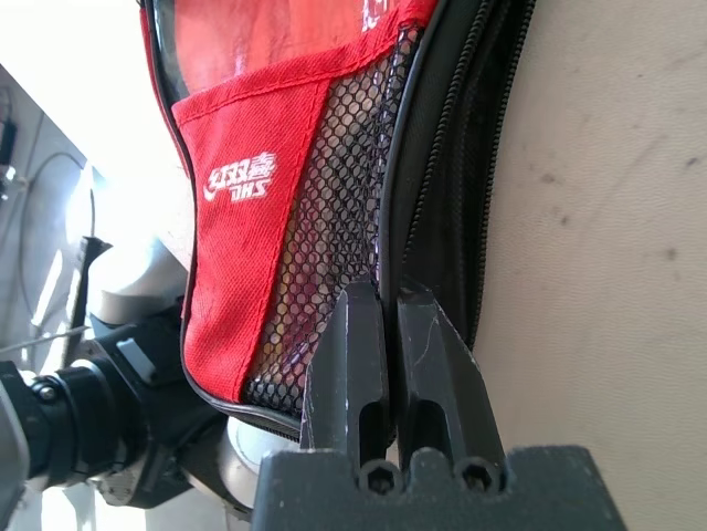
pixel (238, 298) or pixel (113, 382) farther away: pixel (113, 382)
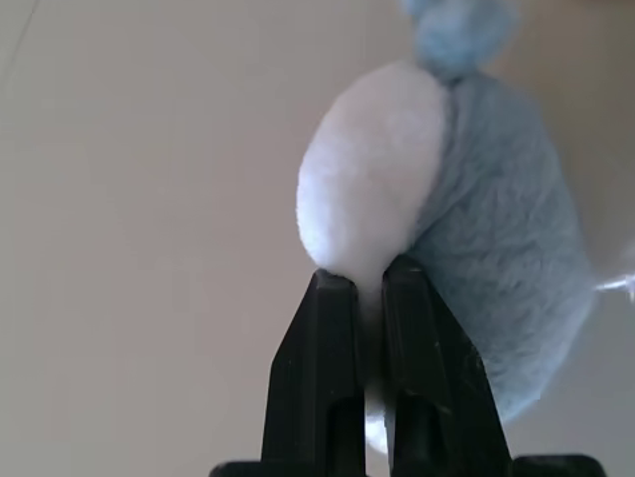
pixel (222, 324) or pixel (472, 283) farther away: pixel (222, 324)
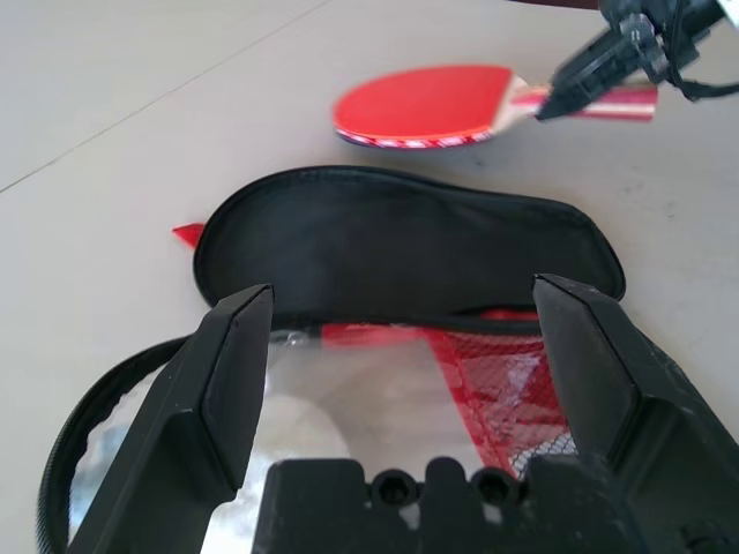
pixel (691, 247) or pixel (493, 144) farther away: pixel (493, 144)
